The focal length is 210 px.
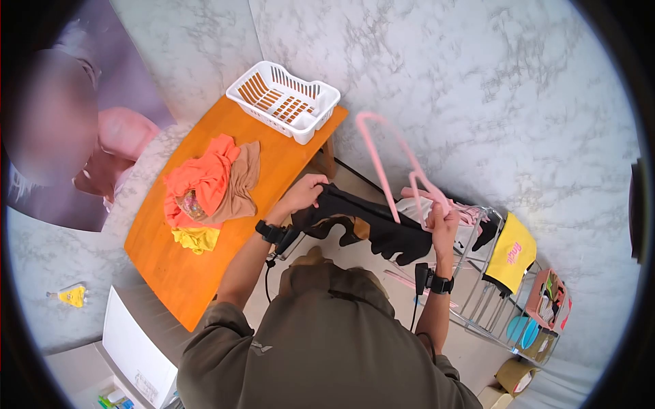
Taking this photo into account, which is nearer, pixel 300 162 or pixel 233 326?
pixel 233 326

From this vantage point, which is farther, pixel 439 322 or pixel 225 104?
pixel 225 104

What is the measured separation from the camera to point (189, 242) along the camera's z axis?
0.655 meters

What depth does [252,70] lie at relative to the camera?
0.703 metres

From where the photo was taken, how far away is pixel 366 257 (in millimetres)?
1395

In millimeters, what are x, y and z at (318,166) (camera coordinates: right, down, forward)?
(-59, -301, 1399)

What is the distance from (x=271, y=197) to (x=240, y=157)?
20.6cm

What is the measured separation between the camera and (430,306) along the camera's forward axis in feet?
1.254

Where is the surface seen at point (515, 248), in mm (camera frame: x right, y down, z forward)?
(807, 159, 613)

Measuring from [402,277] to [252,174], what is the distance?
693mm

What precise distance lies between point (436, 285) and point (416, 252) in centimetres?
15.2

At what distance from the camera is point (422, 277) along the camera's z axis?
0.402m

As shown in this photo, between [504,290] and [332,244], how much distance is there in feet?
3.619

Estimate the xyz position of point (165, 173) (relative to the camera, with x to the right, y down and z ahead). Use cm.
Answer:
(-73.1, -16.8, 72.9)

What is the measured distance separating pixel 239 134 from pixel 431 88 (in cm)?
76.3

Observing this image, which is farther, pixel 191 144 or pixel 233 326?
pixel 191 144

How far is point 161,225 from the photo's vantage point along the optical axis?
0.691 metres

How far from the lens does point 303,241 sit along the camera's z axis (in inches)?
56.02

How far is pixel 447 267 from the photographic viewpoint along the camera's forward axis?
36.1 cm

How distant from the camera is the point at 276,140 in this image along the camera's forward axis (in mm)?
800

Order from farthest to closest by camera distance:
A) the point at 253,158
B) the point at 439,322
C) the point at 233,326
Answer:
the point at 253,158 → the point at 439,322 → the point at 233,326

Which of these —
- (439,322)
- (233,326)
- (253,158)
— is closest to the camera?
(233,326)

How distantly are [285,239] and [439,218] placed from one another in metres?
0.318
